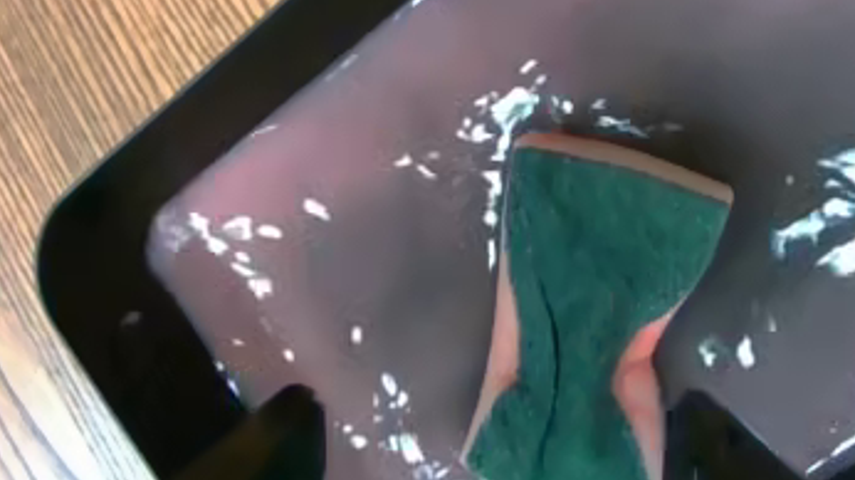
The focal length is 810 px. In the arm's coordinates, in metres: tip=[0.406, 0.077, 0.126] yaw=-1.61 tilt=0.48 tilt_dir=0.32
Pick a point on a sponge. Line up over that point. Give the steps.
Sponge: pixel (616, 218)
Spot straight below the gripper: (566, 282)
Offset right in the picture ≈ 0.012 m
Offset up in the picture ≈ 0.015 m
Picture right, in the arm's axes = (cos(yaw), sin(yaw)) = (cos(-1.61), sin(-1.61)) = (-0.039, -0.999)
Picture up, in the arm's axes = (-sin(yaw), cos(yaw)) = (0.999, -0.039)
Move = offset right · picture right + offset up · picture up = 0.012 · (-0.039, -0.999) + 0.015 · (0.999, -0.039) = (0.015, -0.013) m
Target = tip + move = (0.406, 0.077) + (0.015, -0.013) = (0.421, 0.064) m
Length of the move = √(0.015² + (-0.013)²) = 0.01985 m
Already lined up (within 0.02 m)? 0.01985 < 0.02, so yes
